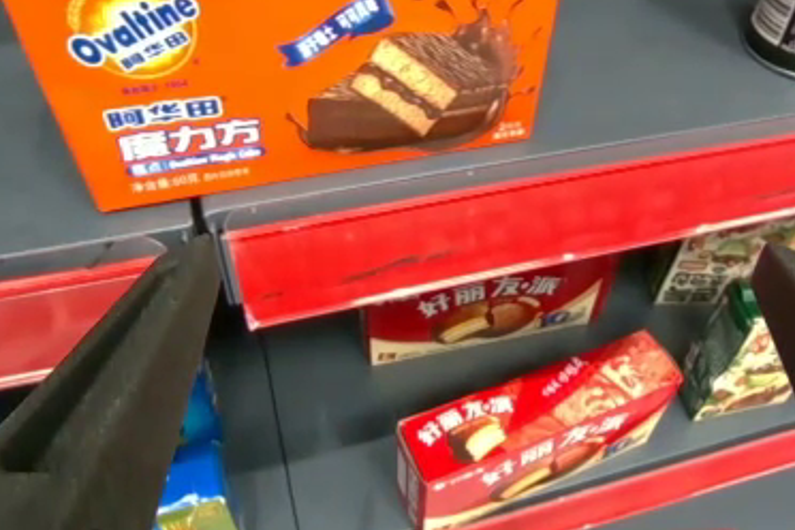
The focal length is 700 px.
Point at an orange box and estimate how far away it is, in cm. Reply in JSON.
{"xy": [285, 39], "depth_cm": 23.9}
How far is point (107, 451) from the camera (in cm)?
8.0
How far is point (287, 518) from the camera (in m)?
0.619
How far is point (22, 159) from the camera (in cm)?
28.6
